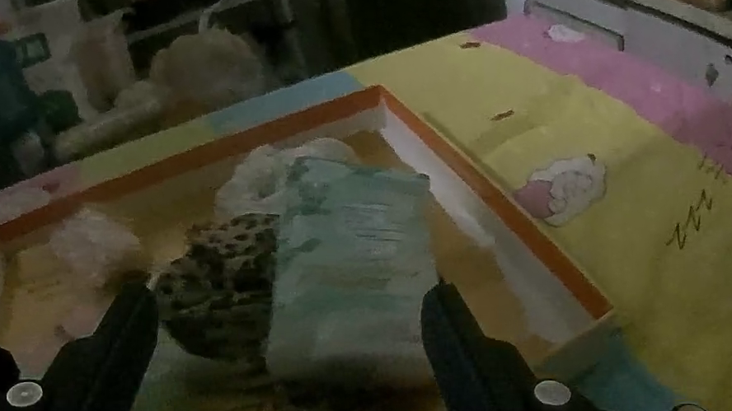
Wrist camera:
Q1. What's the actual width across the floral-patterned soft tissue package? (in centimetres) Roughly is fine. Spell it out.
A1. five centimetres

Q2. Do you think the floral-patterned soft tissue package or the shallow cardboard tray is closer to the camera?
A2. the floral-patterned soft tissue package

